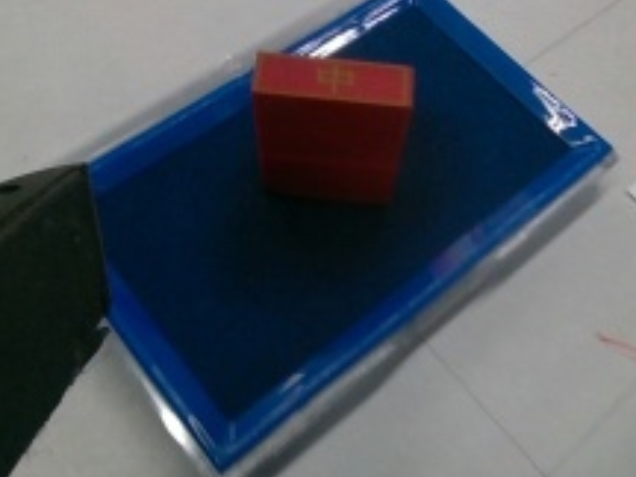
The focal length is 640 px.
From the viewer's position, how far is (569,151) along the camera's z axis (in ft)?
0.566

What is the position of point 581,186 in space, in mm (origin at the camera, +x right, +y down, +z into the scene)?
(79, -15, 184)

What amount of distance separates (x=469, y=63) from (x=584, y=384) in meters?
0.097

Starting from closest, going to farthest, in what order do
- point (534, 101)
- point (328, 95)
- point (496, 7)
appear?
point (328, 95), point (534, 101), point (496, 7)

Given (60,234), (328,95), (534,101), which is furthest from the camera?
(534,101)

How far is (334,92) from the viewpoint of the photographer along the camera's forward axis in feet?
0.451

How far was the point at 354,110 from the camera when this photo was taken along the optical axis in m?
0.139

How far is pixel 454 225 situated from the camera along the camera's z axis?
164 millimetres

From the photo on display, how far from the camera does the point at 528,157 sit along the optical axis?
17.2 cm

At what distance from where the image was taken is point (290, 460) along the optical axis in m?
0.152

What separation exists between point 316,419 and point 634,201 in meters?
0.112

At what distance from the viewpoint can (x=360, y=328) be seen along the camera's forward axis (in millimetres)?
151

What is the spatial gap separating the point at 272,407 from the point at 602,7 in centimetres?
17.7

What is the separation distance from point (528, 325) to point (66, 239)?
0.406 feet

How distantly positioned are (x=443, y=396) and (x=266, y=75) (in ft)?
0.289

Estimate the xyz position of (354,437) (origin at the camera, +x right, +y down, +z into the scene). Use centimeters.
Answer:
(0.9, 4.8, 15.5)

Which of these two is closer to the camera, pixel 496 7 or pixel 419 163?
pixel 419 163

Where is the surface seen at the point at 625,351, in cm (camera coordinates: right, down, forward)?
(8.2, 3.0, 16.3)

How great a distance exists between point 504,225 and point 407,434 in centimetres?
5.9

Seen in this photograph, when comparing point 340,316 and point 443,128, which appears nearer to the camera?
point 340,316

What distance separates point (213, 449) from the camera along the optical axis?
0.457 feet

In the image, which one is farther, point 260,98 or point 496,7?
point 496,7

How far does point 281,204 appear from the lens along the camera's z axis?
0.167 metres
